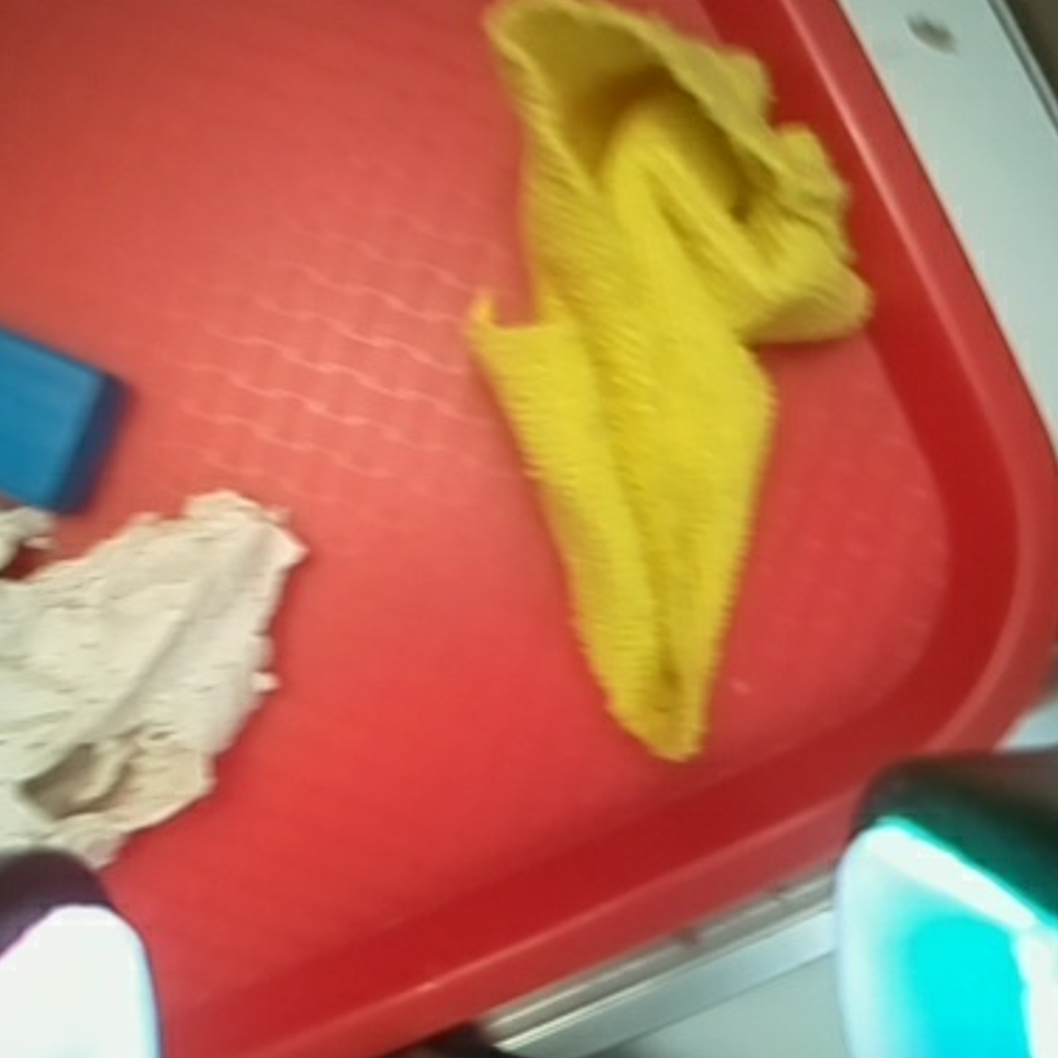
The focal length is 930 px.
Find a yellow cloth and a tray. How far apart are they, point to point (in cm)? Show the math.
Yellow cloth: at (682, 220), depth ≈ 15.2 cm
Tray: at (212, 170), depth ≈ 18.5 cm
Gap across the image ≈ 9.1 cm
Depth gap = 18.5 - 15.2 = 3.3 cm
Straight-line distance = √(gap across the image² + depth gap²) = √(9.1² + 3.3²) = 9.7 cm
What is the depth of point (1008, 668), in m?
0.174
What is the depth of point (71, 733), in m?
0.167
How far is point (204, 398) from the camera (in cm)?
18.7
